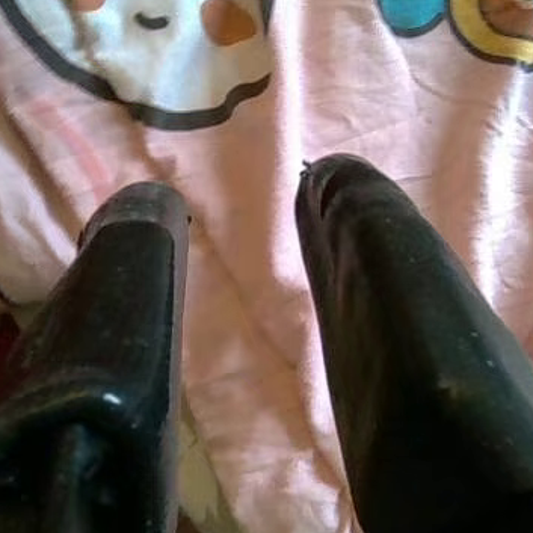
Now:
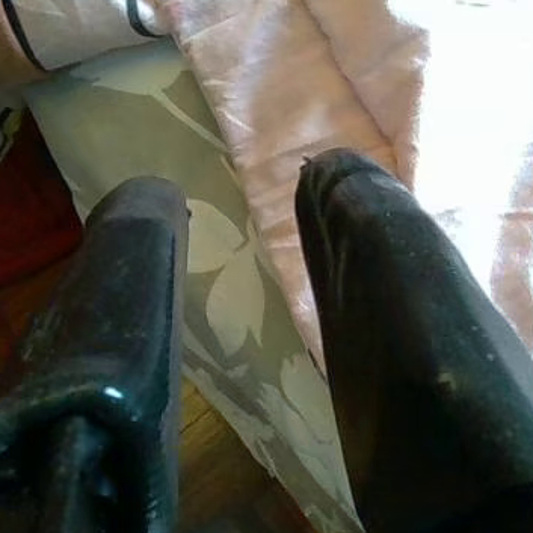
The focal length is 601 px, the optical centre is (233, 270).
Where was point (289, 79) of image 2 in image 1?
[210, 320]
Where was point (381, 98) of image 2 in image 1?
[279, 340]
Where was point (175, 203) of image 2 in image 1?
on the gripper
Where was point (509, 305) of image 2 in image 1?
hidden
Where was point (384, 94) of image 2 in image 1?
[281, 337]
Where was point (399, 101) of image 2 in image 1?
[293, 344]
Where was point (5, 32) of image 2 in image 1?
out of view
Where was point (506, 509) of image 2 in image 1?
on the gripper
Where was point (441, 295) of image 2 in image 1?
on the gripper
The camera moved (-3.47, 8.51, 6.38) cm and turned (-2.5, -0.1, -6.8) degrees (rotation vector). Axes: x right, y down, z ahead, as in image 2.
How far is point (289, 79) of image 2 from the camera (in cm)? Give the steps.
In image 1: (210, 320)
Lens distortion: small
With the camera's turn undone = (210, 320) rotated by (2.5, 0.1, 6.8) degrees = (207, 291)
Parallax in y = 291 - 79 = 212 px
Pixels from centre = 291 - 270 = 21 px
Depth = (focal length × move down - pixels from centre × move ahead) / parallax = (601 × 8.51 - 21 × 6.38) / 212 = (5114.51 - 133.98) / 212 = 4980.53 / 212 = 23.5 cm
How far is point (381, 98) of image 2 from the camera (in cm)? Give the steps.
In image 1: (279, 340)
Lens distortion: small
With the camera's turn undone = (279, 340) rotated by (2.5, 0.1, 6.8) degrees = (273, 319)
Parallax in y = 319 - 98 = 221 px
Pixels from centre = 319 - 270 = 49 px
Depth = (focal length × move down - pixels from centre × move ahead) / parallax = (601 × 8.51 - 49 × 6.38) / 221 = (5114.51 - 312.62) / 221 = 4801.89 / 221 = 21.7 cm
